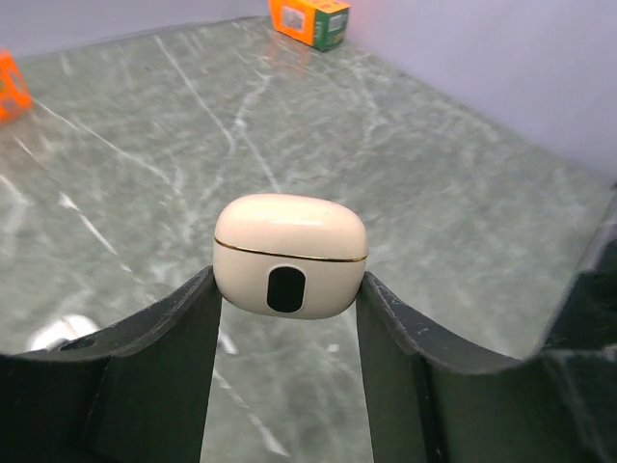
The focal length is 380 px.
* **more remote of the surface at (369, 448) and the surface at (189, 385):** The surface at (369, 448).
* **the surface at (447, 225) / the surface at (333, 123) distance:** 22.1 centimeters.
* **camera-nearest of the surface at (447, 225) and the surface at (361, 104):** The surface at (447, 225).
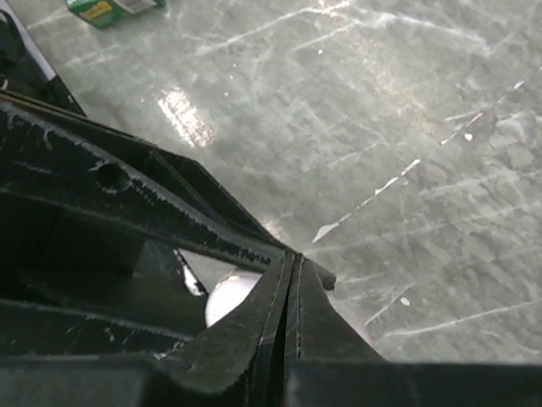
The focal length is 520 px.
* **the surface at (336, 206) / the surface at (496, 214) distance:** 12.9 centimeters.
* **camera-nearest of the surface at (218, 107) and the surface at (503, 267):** The surface at (503, 267).
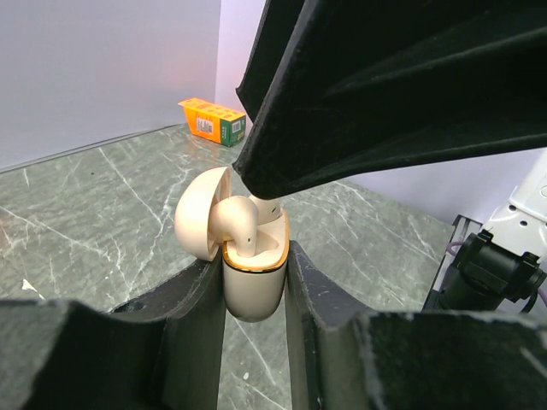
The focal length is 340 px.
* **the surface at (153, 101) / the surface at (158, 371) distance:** 86.5 centimeters.
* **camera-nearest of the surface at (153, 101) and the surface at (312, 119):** The surface at (312, 119).
